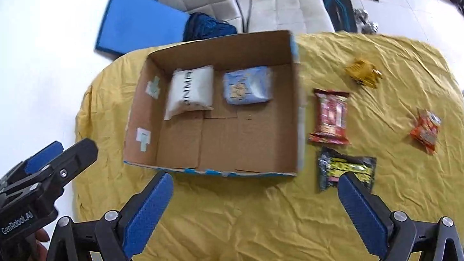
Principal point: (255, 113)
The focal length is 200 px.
What is the camera-relative position of the blue cartoon tissue pack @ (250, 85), in m, with the axes x right, y down, z forward?
(-0.010, -0.059, 0.385)
Give the red snack packet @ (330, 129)'s coordinates in the camera frame, in m, with axes x right, y down, z forward.
(0.143, 0.024, 0.362)
